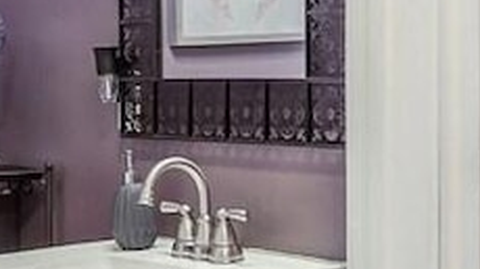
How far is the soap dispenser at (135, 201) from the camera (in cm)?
273.4
